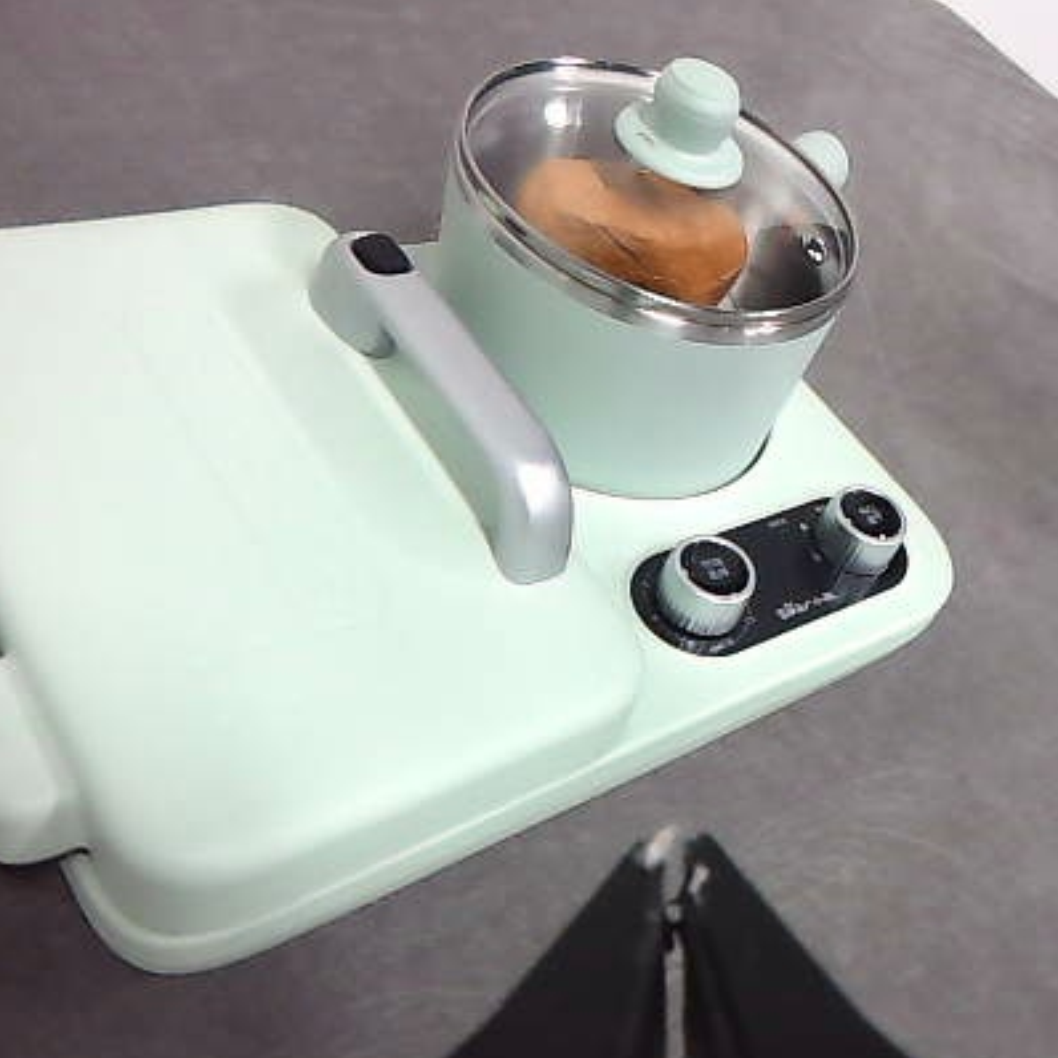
| max dimension of the lid at [634, 182] | 152 mm |
| lens-to-lid at [634, 182] distance | 449 mm |
